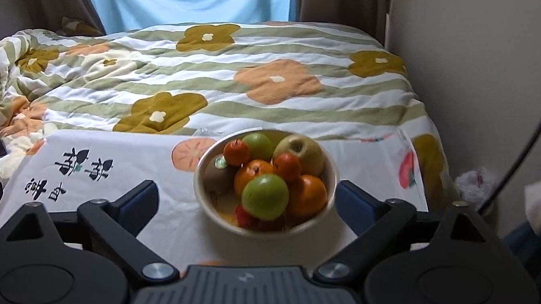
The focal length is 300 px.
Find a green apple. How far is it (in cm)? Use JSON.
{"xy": [266, 195], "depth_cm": 32.9}
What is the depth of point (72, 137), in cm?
53.9
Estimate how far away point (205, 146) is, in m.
0.51
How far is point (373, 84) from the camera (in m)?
0.93
